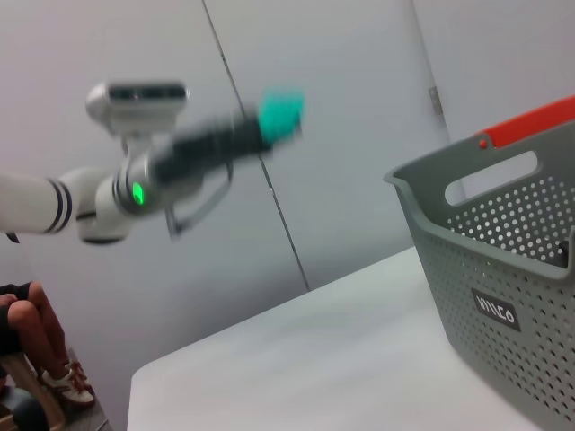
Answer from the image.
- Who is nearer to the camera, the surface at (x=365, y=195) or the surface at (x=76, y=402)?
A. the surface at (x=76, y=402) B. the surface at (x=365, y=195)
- B
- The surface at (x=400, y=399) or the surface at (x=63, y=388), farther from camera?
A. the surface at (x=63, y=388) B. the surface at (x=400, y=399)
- A
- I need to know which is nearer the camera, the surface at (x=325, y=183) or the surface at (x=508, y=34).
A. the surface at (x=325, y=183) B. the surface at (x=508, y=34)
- B
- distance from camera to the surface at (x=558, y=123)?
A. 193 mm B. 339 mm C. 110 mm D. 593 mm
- D
